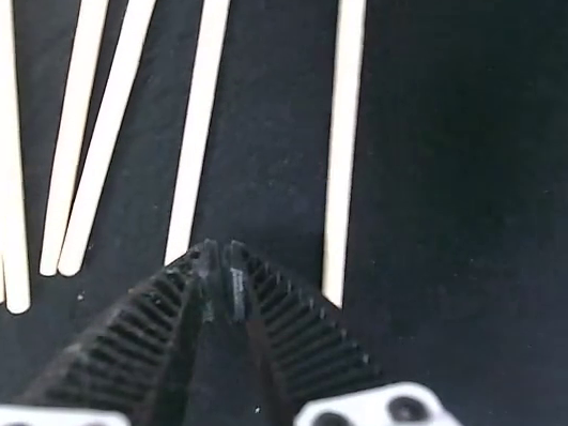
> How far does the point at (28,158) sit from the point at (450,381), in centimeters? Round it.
Close to 16cm.
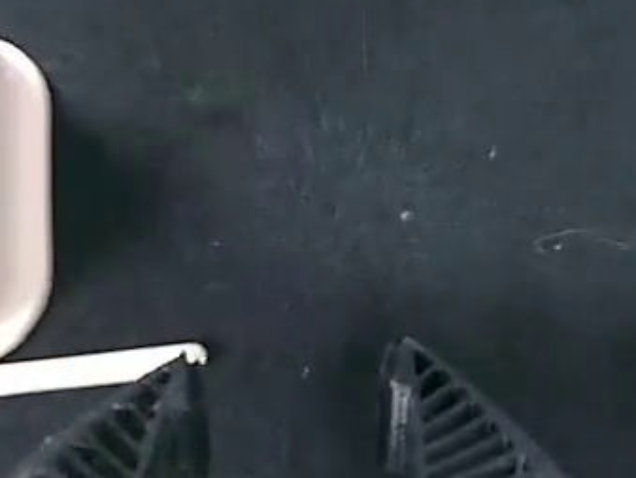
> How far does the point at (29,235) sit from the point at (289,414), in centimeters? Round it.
Close to 6cm.
